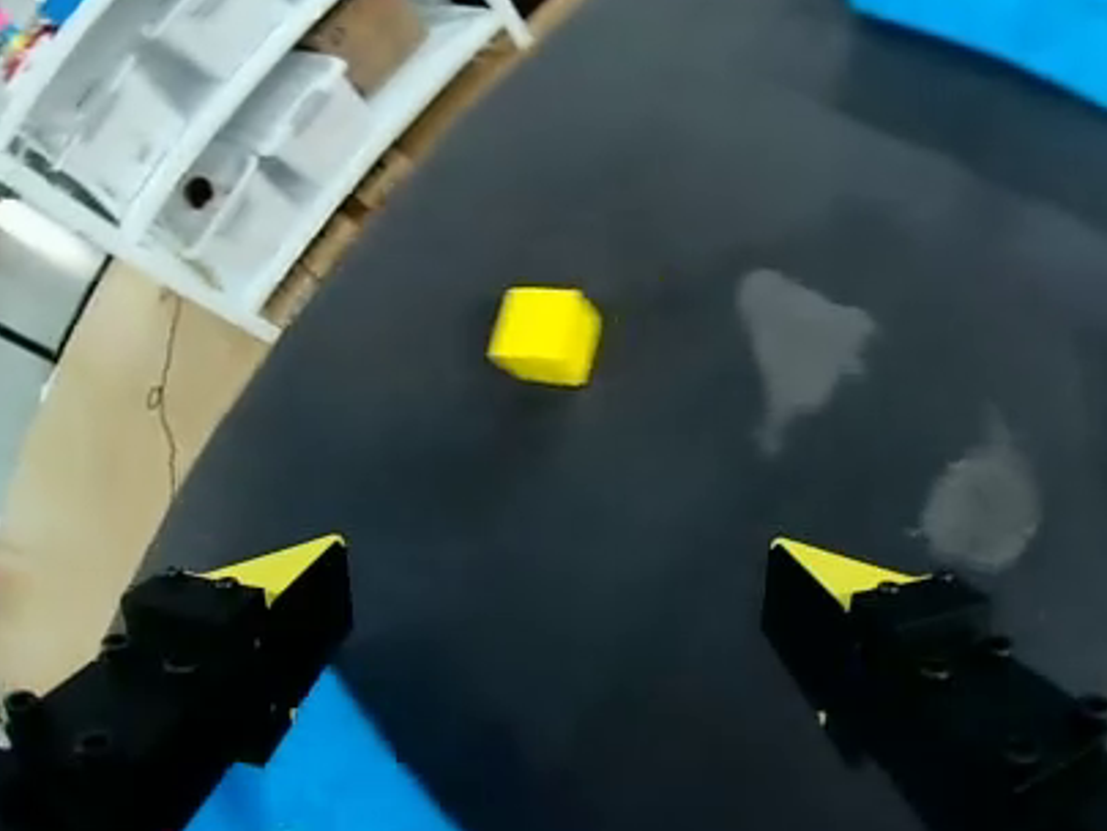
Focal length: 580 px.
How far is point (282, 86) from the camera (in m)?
1.295
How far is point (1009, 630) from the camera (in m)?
0.137
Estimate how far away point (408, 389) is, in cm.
28.0
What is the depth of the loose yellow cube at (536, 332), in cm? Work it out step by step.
Physical size ≈ 4.5 cm
Edge pixels: (494, 324), (598, 345)
Size in pixels = √((598 - 494)² + (345 - 324)²) = 106 px
Depth = focal length × physical size / size in pixels = 580 × 4.5 / 106 = 24.6 cm
